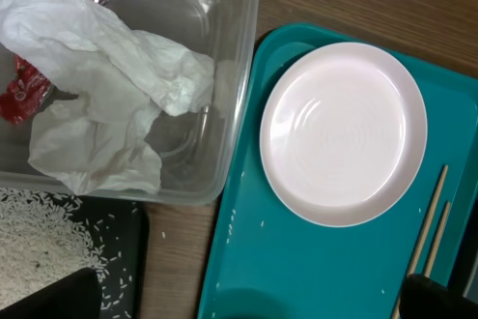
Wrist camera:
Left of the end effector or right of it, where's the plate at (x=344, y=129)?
For the plate at (x=344, y=129), it's right.
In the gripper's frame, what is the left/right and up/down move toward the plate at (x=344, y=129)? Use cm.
Move 9.8 centimetres right and 3.0 centimetres down.
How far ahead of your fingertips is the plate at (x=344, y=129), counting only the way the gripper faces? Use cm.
The plate at (x=344, y=129) is 24.9 centimetres ahead.
